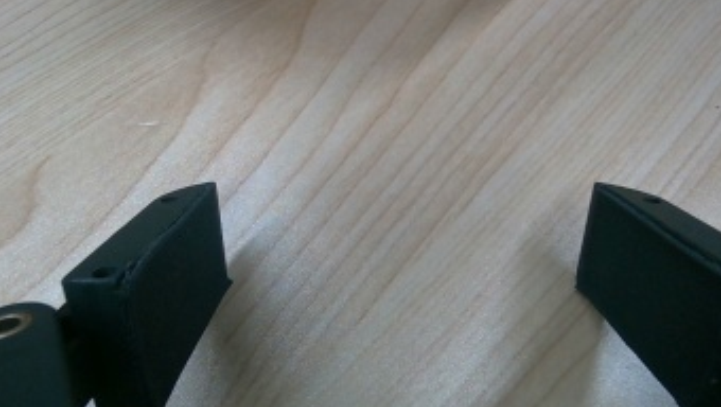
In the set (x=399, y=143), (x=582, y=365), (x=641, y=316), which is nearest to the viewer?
(x=641, y=316)

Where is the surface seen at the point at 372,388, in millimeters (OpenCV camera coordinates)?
(2, 38, 93)

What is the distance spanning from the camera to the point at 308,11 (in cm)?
14.0

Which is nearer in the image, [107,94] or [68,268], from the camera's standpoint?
[68,268]

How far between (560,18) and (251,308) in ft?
0.399

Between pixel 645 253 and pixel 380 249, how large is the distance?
0.053m

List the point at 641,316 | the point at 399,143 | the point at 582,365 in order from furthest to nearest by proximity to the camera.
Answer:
the point at 399,143 → the point at 582,365 → the point at 641,316

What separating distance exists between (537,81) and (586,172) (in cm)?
3.0

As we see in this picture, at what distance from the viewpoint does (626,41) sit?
13.4 centimetres

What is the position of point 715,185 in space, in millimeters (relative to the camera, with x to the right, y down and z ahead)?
(88, -4, 113)

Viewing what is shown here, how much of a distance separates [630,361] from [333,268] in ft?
0.216

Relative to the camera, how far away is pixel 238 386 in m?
0.094

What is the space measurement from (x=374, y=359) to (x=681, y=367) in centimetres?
5.4

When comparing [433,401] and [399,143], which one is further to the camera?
[399,143]

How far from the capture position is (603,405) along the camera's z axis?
0.299ft

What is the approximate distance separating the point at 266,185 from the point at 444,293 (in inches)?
1.97

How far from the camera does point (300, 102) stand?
0.125 metres

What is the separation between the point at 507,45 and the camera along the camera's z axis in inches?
5.25

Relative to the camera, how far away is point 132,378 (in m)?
0.065

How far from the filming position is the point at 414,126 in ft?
0.398

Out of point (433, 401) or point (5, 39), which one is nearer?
point (433, 401)

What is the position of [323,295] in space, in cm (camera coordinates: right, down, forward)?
(-0.8, 2.0, 10.2)

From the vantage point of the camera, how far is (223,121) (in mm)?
123
